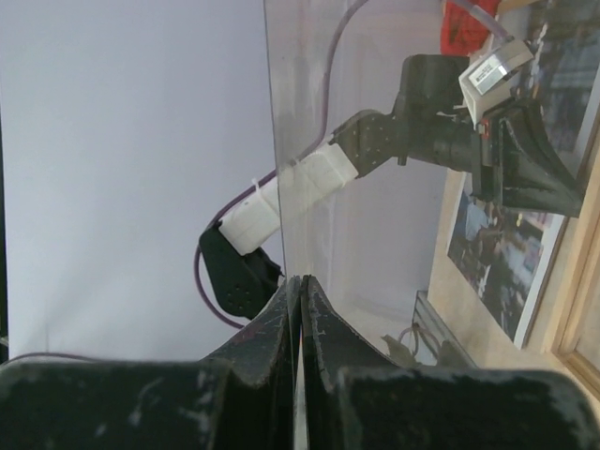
Question: Between the spot at pixel (472, 155) and the spot at pixel (174, 263), how far is it (meters)? Roughly is fine.
Answer: About 0.69 m.

Question: Along the viewing direction, how far away is the spot at pixel (174, 263) (meters)? Roughly is fine.
Answer: About 0.91 m.

Question: Which sits in front relative to the camera, the spot at pixel (406, 142) or the spot at pixel (577, 337)?
Answer: The spot at pixel (577, 337).

Question: In terms of distance to the camera, which is greater: the spot at pixel (240, 181) or the spot at pixel (497, 293)?
Answer: The spot at pixel (240, 181).

Question: Give me the range from the camera to the spot at pixel (186, 217). Measure in meters. Roughly is fine.
Answer: About 0.88 m.

Question: Distance, the spot at pixel (406, 142) to the spot at pixel (577, 337) (meters)? Roughly is fine.
Answer: About 0.26 m.

